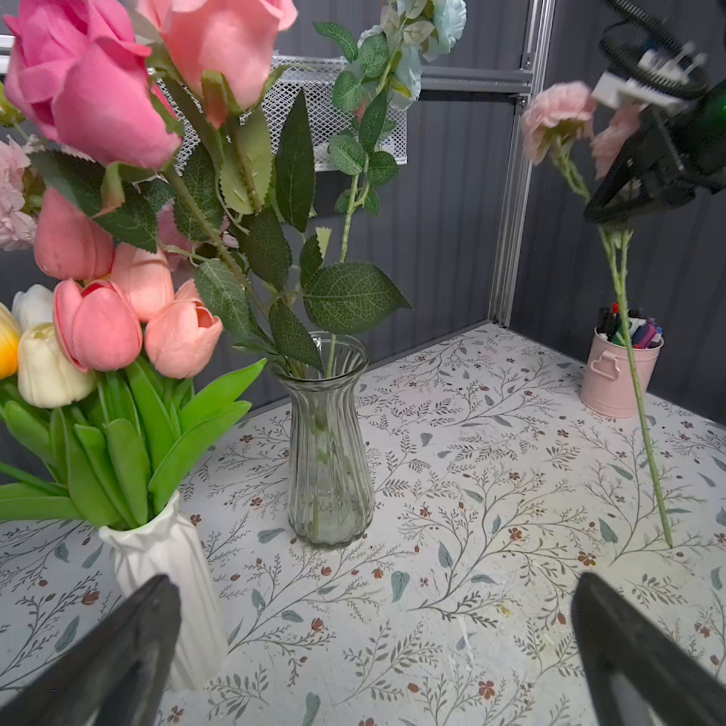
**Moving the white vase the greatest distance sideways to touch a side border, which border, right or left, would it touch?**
right

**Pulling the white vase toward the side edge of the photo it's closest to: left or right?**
left

